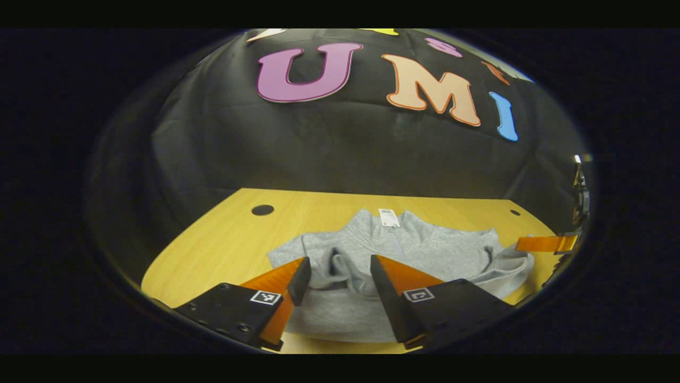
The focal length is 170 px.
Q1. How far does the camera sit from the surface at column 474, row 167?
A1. In camera coordinates, the surface at column 474, row 167 has a depth of 46.6 centimeters.

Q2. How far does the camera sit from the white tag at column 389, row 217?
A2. In camera coordinates, the white tag at column 389, row 217 has a depth of 41.7 centimeters.

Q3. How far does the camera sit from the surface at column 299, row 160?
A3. In camera coordinates, the surface at column 299, row 160 has a depth of 50.3 centimeters.

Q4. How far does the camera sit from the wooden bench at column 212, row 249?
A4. In camera coordinates, the wooden bench at column 212, row 249 has a depth of 24.9 centimeters.

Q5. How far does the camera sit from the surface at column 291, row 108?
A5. In camera coordinates, the surface at column 291, row 108 has a depth of 42.6 centimeters.

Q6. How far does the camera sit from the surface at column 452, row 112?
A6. In camera coordinates, the surface at column 452, row 112 has a depth of 37.1 centimeters.

